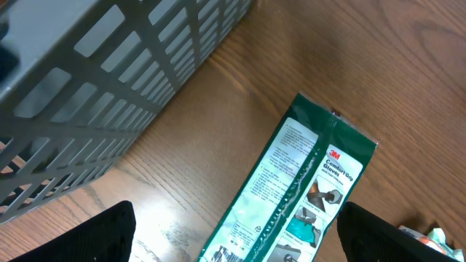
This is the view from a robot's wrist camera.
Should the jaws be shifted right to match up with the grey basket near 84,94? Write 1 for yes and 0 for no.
0
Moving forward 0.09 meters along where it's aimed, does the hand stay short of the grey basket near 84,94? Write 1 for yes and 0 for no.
0
